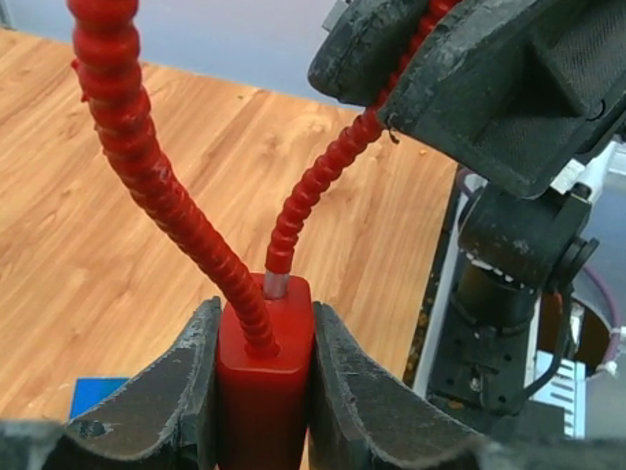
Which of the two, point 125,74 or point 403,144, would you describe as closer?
point 125,74

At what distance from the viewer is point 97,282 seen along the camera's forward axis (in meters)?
0.516

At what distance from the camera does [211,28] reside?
78.5cm

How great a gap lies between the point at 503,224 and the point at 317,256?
0.192 meters

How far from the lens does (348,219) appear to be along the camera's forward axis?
598 millimetres

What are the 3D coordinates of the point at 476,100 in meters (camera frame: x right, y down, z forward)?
(0.028, -0.023, 0.103)

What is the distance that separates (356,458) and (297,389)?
0.039 meters

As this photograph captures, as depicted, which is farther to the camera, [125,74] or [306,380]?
[306,380]

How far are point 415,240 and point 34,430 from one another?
0.564m

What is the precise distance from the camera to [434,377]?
467mm

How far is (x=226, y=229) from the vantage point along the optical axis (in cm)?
57.5

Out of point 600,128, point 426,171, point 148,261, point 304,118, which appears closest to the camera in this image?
point 600,128

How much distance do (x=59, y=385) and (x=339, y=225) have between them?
295mm

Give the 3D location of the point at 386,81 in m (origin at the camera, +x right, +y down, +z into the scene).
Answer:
(0.011, -0.023, 0.088)

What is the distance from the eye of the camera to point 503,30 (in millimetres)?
83

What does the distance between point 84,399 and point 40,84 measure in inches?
18.92

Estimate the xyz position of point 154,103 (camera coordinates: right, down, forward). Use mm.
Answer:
(-195, -161, 715)

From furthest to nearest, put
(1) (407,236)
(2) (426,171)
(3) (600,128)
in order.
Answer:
1. (2) (426,171)
2. (1) (407,236)
3. (3) (600,128)

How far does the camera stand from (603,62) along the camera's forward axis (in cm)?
12.6

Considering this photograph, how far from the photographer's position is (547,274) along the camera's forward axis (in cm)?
41.4

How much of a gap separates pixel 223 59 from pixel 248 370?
2.503ft

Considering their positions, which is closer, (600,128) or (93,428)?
(93,428)

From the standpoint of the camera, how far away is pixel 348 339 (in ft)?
0.385
